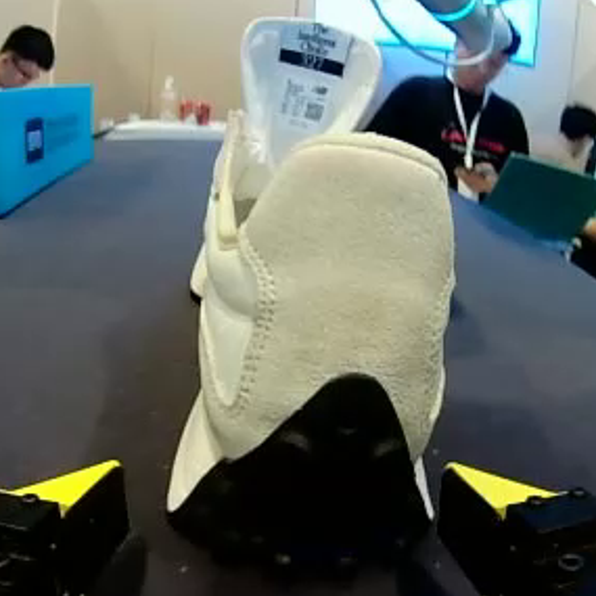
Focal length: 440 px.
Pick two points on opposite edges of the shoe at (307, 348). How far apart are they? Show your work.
Real span ≈ 6.6 cm
Opposite edges: (199, 338), (443, 361)
Apparent span = √((443 - 199)² + (361 - 338)²) = 245 px
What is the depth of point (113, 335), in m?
0.23
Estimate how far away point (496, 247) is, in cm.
44.9
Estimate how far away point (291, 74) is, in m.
0.21
